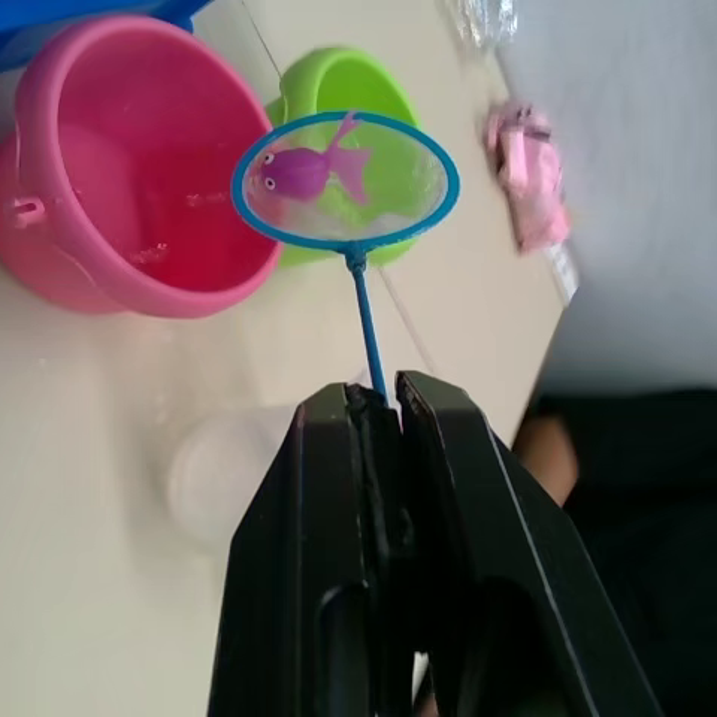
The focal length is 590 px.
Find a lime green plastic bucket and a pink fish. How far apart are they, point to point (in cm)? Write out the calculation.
Lime green plastic bucket: at (369, 93), depth ≈ 34.6 cm
Pink fish: at (293, 172), depth ≈ 21.3 cm
Gap across the image ≈ 9.6 cm
Depth gap = 34.6 - 21.3 = 13.3 cm
Distance = √(gap across the image² + depth gap²) = √(9.6² + 13.3²) = 16.4 cm
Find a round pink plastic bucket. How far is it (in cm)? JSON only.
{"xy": [109, 142], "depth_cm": 27.4}
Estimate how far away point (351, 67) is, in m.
0.321
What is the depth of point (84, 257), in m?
0.197
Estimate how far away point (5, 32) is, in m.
0.198
